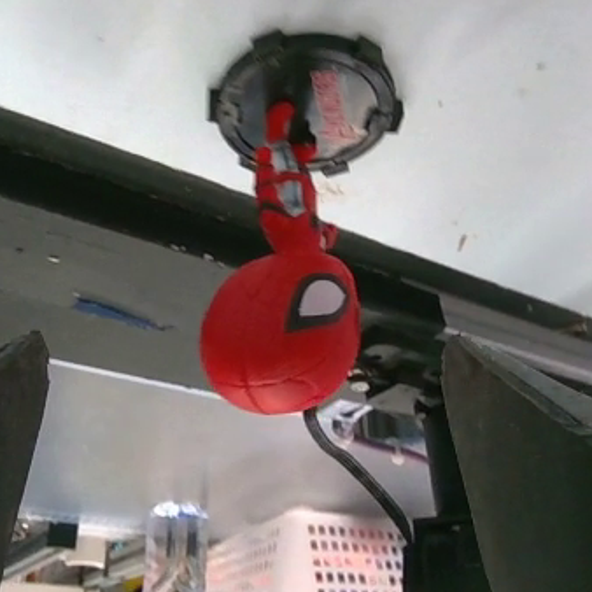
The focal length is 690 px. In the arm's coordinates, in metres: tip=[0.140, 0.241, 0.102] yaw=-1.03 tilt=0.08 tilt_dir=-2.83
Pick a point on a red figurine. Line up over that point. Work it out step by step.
Red figurine: pixel (279, 342)
Spot straight below the gripper: (250, 83)
Error right in the image ~ 0.008 m
Error up in the image ~ -0.012 m
Image right, in the arm's axes = (cos(yaw), sin(yaw)) = (cos(-1.03), sin(-1.03)) = (0.515, -0.857)
Image up, in the arm's axes = (-sin(yaw), cos(yaw)) = (0.857, 0.515)
Move = error right * image right + error up * image up = 0.008 * (0.515, -0.857) + (-0.012) * (0.857, 0.515) = (-0.006, -0.013) m
New position = tip + move = (0.140, 0.241) + (-0.006, -0.013) = (0.134, 0.228) m
Length of the move = sqrt((-0.006)**2 + (-0.013)**2) = 0.014 m
Already lined up (within 0.02 m)? 0.014 < 0.02, so yes
